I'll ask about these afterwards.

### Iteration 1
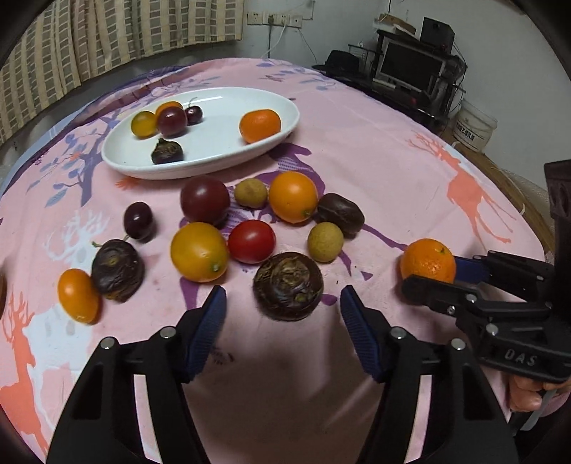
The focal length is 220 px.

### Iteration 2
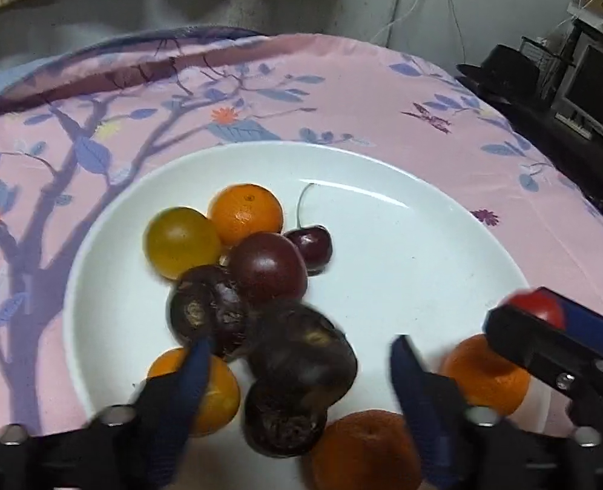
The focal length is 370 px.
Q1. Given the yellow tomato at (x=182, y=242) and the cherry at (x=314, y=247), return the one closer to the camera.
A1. The yellow tomato, I think.

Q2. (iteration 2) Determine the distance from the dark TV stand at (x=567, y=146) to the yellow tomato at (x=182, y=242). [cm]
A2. It's about 104.7 cm.

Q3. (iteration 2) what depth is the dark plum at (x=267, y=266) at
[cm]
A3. I'd say 16.9 cm.

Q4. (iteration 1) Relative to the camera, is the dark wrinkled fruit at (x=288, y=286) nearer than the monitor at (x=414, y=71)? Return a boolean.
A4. True

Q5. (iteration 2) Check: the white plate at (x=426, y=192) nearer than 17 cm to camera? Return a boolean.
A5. False

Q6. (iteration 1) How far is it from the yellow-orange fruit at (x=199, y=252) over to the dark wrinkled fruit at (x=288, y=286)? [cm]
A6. The distance is about 5.4 cm.

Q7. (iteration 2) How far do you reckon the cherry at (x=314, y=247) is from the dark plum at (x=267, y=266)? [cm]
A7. Somewhere around 4.3 cm.

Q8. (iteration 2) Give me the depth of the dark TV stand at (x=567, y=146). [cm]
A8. Somewhere near 80.8 cm.

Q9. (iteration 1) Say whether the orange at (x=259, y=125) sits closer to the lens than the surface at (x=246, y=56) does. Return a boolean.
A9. True

